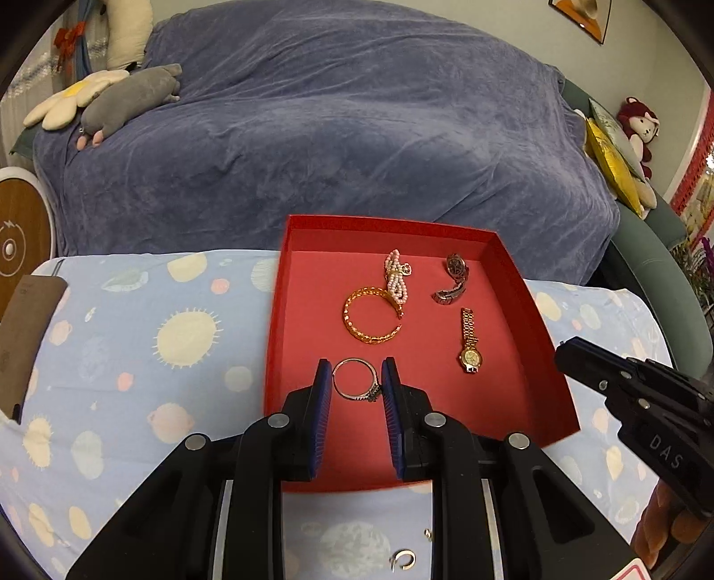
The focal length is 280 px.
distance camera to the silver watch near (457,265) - 11.7 in
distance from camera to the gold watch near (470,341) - 9.8 in
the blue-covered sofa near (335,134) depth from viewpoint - 22.5 in
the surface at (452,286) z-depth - 11.7 in
